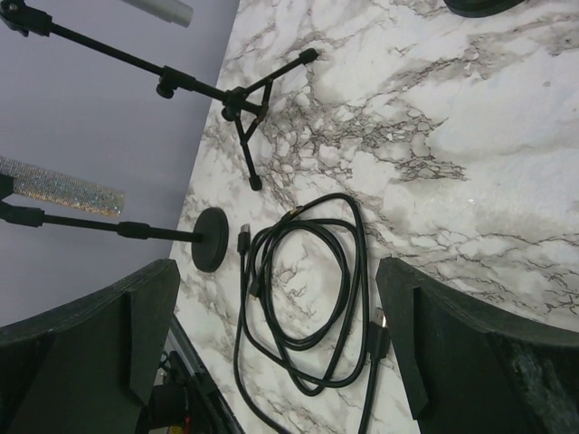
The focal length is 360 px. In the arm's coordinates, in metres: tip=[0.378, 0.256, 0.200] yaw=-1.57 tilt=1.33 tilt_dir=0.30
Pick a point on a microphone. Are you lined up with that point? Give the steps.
Microphone: pixel (37, 183)
Where the gripper would land, going straight down: (474, 293)
Offset right in the picture: about -0.379 m
Offset up in the picture: about 0.150 m
Picture right, in the arm's axes = (cos(yaw), sin(yaw)) = (cos(-1.57), sin(-1.57)) = (0.001, -1.000)
Picture up, in the arm's axes = (-sin(yaw), cos(yaw)) = (1.000, 0.001)
Move = offset right * picture right + offset up * picture up = -0.379 * (0.001, -1.000) + 0.150 * (1.000, 0.001) = (0.150, 0.379) m
Goal = tip + move = (0.378, 0.256) + (0.150, 0.379) = (0.528, 0.635) m
Length of the move = sqrt(0.150^2 + 0.379^2) = 0.408 m
Lined up (within 0.02 m)? 0.408 >= 0.02, so no
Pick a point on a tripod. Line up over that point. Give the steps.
Tripod: pixel (23, 18)
Where the gripper would land, going straight down: (474, 293)
Offset right in the picture: about -0.248 m
Offset up in the picture: about 0.265 m
Picture right, in the arm's axes = (cos(yaw), sin(yaw)) = (cos(-1.57), sin(-1.57)) = (0.001, -1.000)
Picture up, in the arm's axes = (-sin(yaw), cos(yaw)) = (1.000, 0.001)
Move = offset right * picture right + offset up * picture up = -0.248 * (0.001, -1.000) + 0.265 * (1.000, 0.001) = (0.265, 0.248) m
Goal = tip + move = (0.378, 0.256) + (0.265, 0.248) = (0.643, 0.504) m
Length of the move = sqrt(0.265^2 + 0.248^2) = 0.363 m
Lined up already (within 0.02 m)? 0.363 >= 0.02, so no
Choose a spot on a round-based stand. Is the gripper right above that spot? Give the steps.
Round-based stand: pixel (208, 252)
Where the gripper would land, going straight down: (474, 293)
Offset right in the picture: about -0.402 m
Offset up in the picture: about 0.102 m
Picture right, in the arm's axes = (cos(yaw), sin(yaw)) = (cos(-1.57), sin(-1.57)) = (0.001, -1.000)
Picture up, in the arm's axes = (-sin(yaw), cos(yaw)) = (1.000, 0.001)
Move = offset right * picture right + offset up * picture up = -0.402 * (0.001, -1.000) + 0.102 * (1.000, 0.001) = (0.102, 0.402) m
Goal = tip + move = (0.378, 0.256) + (0.102, 0.402) = (0.480, 0.658) m
Length of the move = sqrt(0.102^2 + 0.402^2) = 0.415 m
Lined up (within 0.02 m)? 0.415 >= 0.02, so no
